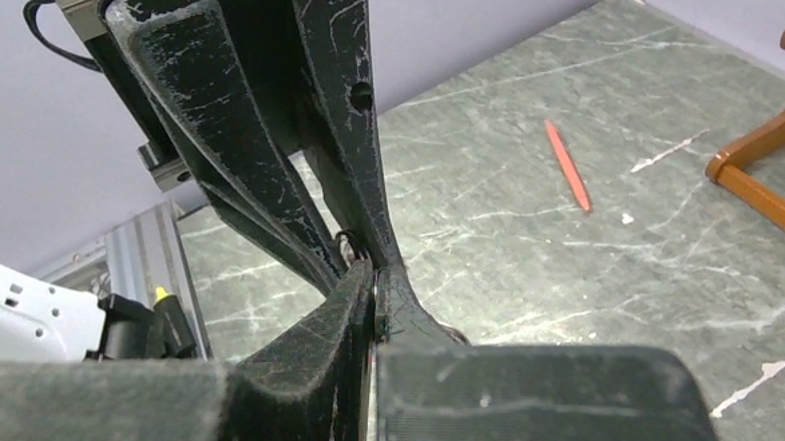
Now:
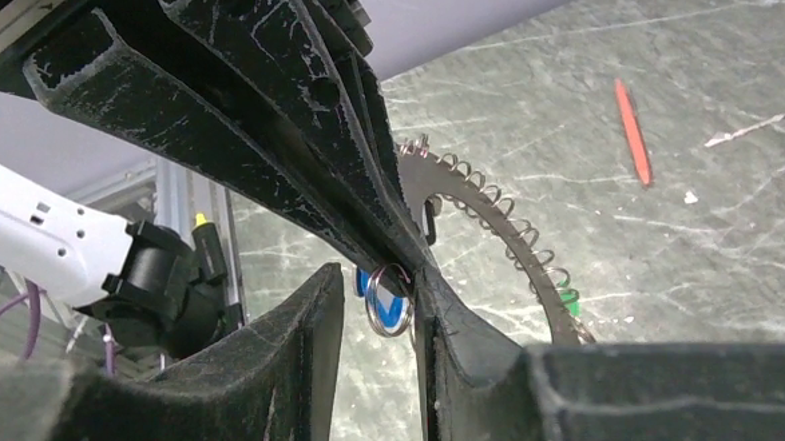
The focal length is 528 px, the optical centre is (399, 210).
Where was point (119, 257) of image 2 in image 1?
[96, 332]
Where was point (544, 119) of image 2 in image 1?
[487, 162]
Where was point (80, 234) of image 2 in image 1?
[55, 313]
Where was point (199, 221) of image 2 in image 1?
[160, 294]
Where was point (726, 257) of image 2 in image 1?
[667, 267]
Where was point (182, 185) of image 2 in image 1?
[136, 260]
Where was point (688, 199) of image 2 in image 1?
[625, 220]
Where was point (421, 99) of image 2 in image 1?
hidden
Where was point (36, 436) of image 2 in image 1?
on the gripper
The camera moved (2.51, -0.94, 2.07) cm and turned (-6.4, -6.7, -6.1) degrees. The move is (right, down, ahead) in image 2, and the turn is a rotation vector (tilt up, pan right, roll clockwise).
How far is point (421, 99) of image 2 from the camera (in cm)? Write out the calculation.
Match in image 1: hidden, so can't triangulate
Depth ≈ 64.2 cm
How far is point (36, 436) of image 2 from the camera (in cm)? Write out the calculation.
Match in image 1: it moves with the camera, so can't triangulate
Depth ≈ 3.0 cm
